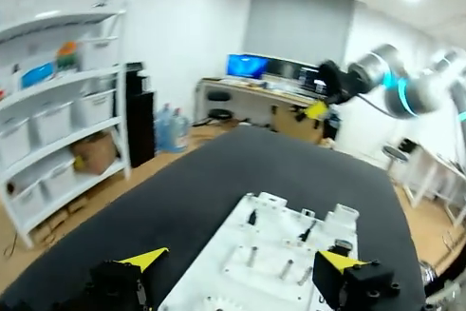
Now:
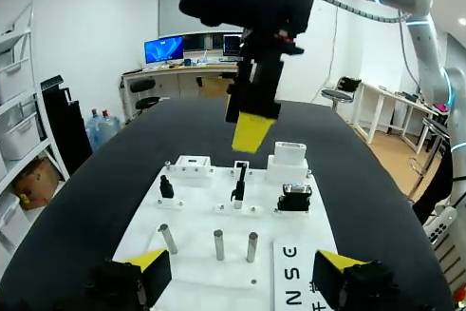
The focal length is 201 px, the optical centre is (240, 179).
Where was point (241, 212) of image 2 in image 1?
[301, 249]
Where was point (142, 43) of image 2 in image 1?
[226, 54]
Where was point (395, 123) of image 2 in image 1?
[442, 191]
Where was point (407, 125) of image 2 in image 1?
[454, 195]
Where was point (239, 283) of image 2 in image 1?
[289, 297]
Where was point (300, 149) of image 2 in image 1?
[353, 215]
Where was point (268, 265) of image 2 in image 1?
[310, 290]
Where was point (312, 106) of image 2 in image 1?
[371, 168]
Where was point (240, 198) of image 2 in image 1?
[304, 240]
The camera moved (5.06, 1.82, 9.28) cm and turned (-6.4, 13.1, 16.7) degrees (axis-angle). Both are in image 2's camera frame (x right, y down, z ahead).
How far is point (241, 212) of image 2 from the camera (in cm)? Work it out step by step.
Match in image 1: (301, 249)
Lens distortion: too large to triangulate
Depth by eye ≈ 24.9 cm
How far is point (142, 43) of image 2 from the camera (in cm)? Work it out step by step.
Match in image 1: (226, 54)
Lens distortion: too large to triangulate
Depth by eye ≈ 220.3 cm
